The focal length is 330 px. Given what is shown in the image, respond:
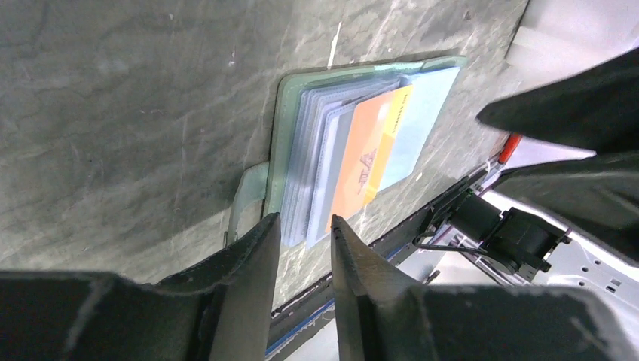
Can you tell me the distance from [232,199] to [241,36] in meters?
0.072

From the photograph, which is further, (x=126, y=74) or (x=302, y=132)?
(x=302, y=132)

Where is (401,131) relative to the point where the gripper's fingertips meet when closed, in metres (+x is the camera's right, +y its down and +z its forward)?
(0.059, -0.050, 0.058)

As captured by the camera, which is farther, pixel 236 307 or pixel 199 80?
pixel 199 80

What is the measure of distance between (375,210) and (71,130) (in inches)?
9.61

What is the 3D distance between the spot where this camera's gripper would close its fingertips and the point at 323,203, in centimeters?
2.8

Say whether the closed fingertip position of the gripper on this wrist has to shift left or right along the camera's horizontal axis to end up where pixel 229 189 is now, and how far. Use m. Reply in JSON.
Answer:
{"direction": "left", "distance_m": 0.033}

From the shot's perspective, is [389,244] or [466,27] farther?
[389,244]

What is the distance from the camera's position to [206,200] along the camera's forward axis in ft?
0.449

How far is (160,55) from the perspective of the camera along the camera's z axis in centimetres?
9.1

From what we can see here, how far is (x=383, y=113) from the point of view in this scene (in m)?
0.169

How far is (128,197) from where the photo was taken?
110mm

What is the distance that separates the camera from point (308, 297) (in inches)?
11.89

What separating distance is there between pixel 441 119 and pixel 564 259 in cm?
28.9

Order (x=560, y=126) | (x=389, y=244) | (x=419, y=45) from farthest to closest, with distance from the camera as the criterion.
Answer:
(x=389, y=244), (x=419, y=45), (x=560, y=126)

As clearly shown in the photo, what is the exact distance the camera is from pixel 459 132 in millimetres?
341

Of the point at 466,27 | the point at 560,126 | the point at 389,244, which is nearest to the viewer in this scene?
the point at 560,126

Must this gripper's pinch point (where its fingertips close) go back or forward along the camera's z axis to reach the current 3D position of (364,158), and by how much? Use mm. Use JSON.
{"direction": "forward", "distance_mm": 32}

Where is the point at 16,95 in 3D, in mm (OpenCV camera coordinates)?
(-70, -20, 74)

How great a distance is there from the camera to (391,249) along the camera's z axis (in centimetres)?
41.7

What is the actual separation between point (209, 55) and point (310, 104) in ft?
0.151

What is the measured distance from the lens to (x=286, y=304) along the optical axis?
0.275 m

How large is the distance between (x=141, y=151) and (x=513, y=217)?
19.54 inches

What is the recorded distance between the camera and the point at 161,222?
0.127 meters

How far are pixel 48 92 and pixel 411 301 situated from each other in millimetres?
94

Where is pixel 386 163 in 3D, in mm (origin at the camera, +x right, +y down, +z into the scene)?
(45, -13, 216)

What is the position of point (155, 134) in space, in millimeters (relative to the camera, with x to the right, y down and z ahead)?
(-52, -16, 104)
